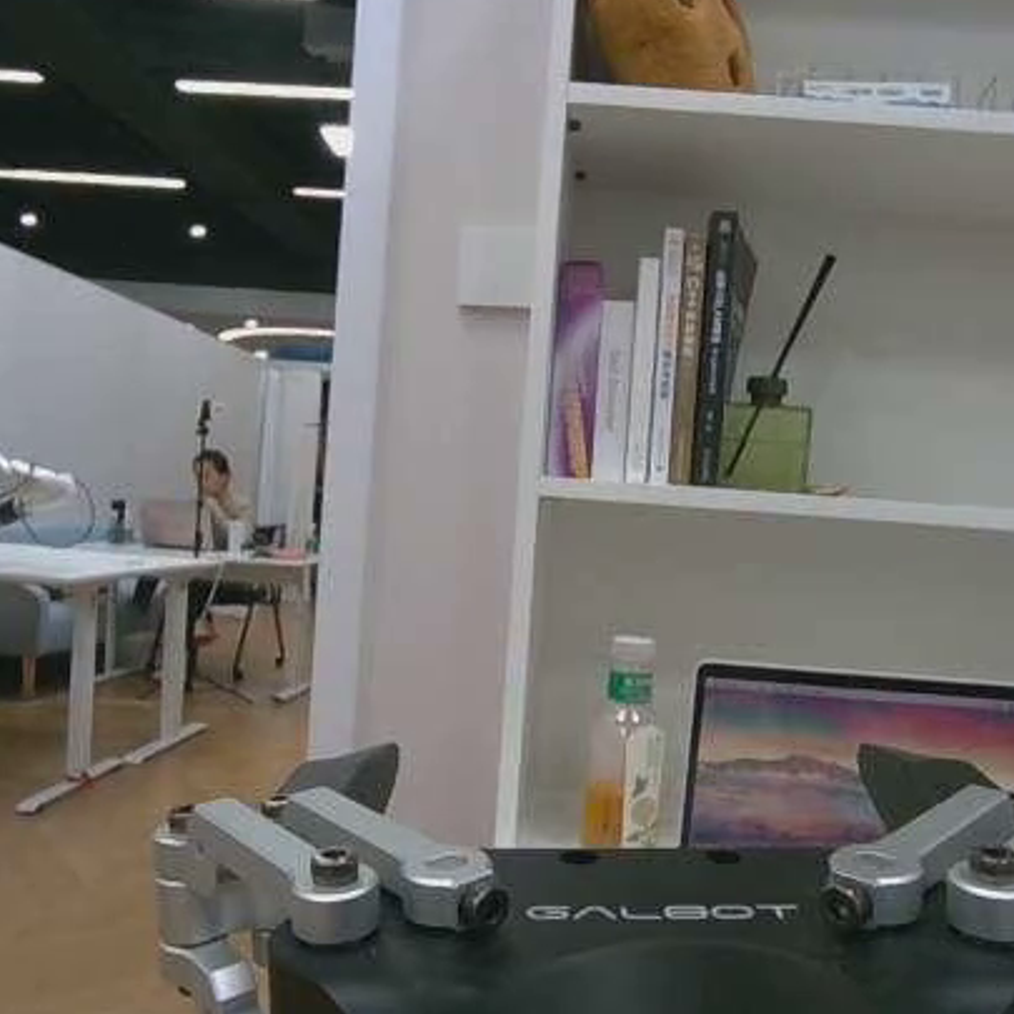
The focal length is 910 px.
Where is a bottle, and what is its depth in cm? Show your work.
Pixel: (629, 742)
Opposite edges: (591, 740), (661, 745)
Size in pixels = √((661 - 591)² + (745 - 740)²) = 70 px
Actual size ≈ 6.0 cm
Depth = focal length × actual size / size in pixels = 910 × 6.0 / 70 = 78.0 cm
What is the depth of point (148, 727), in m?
3.528
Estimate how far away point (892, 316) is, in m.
0.957
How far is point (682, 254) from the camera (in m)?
0.800
